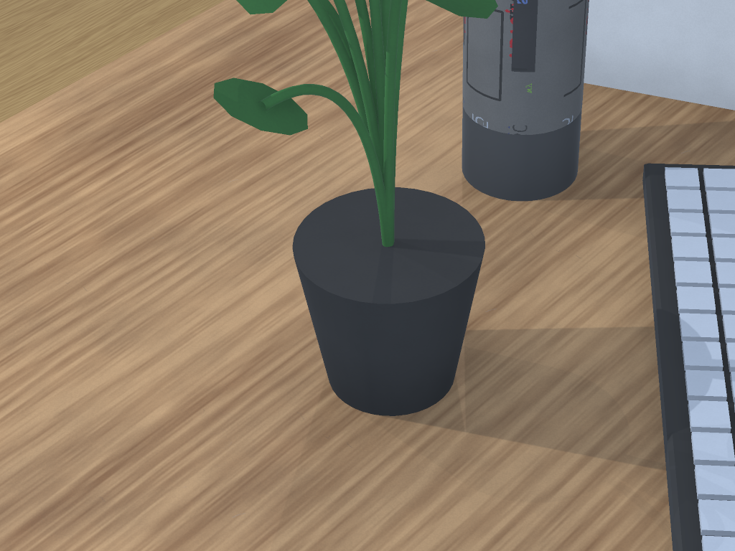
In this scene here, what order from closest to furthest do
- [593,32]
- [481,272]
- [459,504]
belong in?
[459,504] < [481,272] < [593,32]

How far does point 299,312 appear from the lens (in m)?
0.761

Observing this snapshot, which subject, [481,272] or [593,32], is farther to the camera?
[593,32]

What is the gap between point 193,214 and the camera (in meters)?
0.824

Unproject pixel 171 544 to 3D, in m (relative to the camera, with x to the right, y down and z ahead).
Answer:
(-0.078, 0.107, 0.650)

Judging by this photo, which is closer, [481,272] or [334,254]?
[334,254]

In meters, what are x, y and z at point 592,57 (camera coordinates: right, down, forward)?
(0.124, -0.120, 0.900)

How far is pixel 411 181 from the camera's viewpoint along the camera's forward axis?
2.761 feet

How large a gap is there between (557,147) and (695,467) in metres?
0.215

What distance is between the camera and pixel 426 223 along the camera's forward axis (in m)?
0.692

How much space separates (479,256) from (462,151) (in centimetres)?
17.6

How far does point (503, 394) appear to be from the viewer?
0.714m

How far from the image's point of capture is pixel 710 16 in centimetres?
85.9

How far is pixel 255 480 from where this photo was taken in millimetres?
676

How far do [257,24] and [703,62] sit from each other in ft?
0.874

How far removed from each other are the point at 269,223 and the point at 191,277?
0.181 ft

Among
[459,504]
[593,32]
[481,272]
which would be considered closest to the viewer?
[459,504]

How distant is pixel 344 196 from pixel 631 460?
0.544ft

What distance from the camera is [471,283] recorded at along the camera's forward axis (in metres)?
0.671

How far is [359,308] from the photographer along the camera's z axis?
2.150 ft

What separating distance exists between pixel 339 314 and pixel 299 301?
0.346 feet

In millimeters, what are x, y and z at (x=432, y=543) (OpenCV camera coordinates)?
(26, 106, 647)
